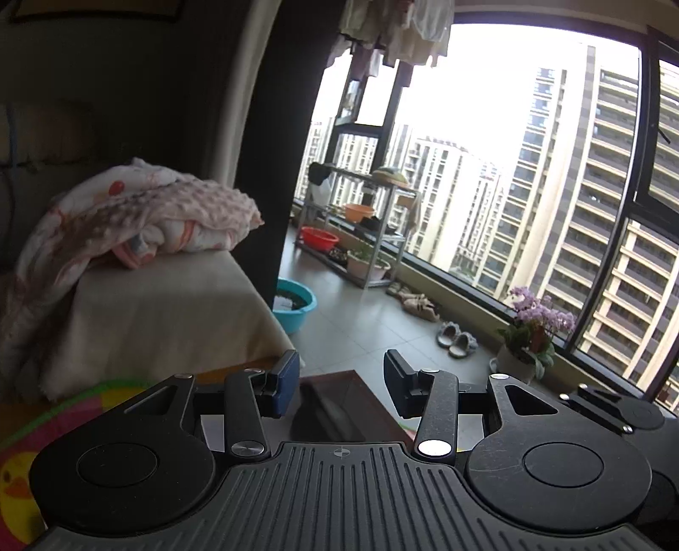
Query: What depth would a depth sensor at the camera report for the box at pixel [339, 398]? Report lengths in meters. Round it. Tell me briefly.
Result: The camera is 0.39 m from the box at pixel [339, 398].
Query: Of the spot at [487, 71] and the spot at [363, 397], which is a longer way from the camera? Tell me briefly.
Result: The spot at [487, 71], by depth.
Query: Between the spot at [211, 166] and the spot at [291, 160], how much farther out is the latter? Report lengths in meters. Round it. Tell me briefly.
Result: Around 0.32 m deeper.
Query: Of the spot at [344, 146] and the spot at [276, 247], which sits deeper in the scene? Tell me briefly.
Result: The spot at [344, 146] is deeper.
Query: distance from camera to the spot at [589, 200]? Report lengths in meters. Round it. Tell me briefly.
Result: 1.48 m from the camera.
